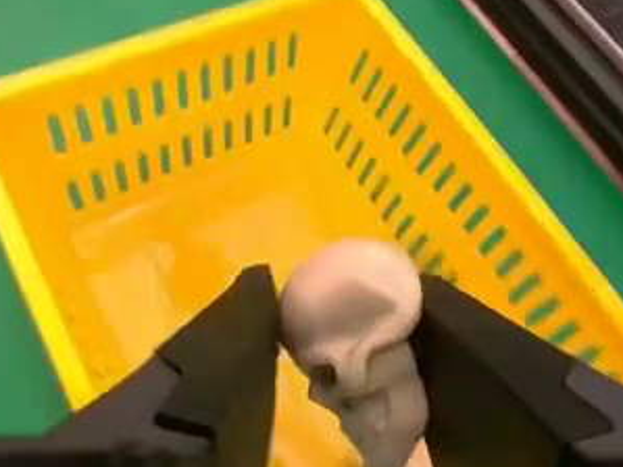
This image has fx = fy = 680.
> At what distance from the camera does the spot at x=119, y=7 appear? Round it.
25 centimetres.
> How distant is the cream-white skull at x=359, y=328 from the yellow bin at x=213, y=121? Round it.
12 centimetres.
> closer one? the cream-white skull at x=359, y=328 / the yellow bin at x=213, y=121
The cream-white skull.
